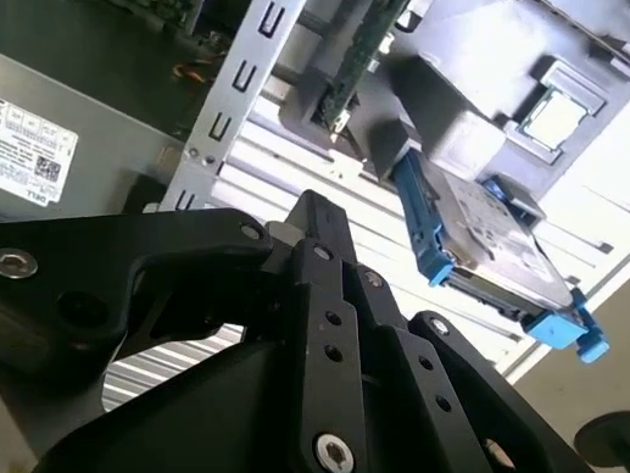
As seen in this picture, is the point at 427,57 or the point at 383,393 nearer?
the point at 383,393

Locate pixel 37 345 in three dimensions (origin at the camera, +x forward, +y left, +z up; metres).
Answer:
(0.063, 0.037, -0.015)

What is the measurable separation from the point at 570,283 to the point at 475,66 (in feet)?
0.77

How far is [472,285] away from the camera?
251mm

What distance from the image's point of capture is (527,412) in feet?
0.31

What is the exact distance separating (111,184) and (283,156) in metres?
0.18

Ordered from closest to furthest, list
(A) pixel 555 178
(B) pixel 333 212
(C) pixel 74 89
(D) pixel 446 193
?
(B) pixel 333 212
(C) pixel 74 89
(D) pixel 446 193
(A) pixel 555 178

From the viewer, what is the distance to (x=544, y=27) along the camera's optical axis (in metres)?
0.32

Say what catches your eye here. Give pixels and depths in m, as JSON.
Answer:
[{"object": "ram", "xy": [363, 44], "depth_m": 0.274}]

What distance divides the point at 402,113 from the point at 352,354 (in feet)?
0.96

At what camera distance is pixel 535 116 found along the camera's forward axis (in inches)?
13.46

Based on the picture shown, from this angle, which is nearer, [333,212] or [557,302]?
[333,212]

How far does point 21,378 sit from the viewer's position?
6.6 centimetres

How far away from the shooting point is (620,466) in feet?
6.41

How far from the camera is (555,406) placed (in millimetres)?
1751

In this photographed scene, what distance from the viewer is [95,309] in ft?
0.23

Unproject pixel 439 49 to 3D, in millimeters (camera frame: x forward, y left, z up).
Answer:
(326, -84, 127)

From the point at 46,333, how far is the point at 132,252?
2.4 centimetres
